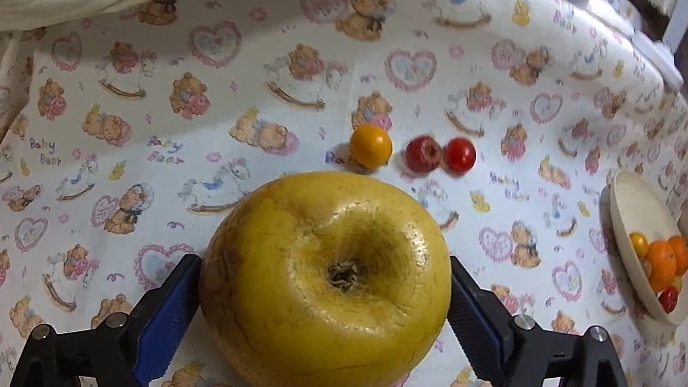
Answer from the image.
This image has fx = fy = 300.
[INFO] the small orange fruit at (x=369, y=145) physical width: 3 cm.
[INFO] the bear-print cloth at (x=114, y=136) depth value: 20 cm.
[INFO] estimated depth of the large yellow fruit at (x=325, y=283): 8 cm.
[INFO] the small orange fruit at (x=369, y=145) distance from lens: 19 cm.
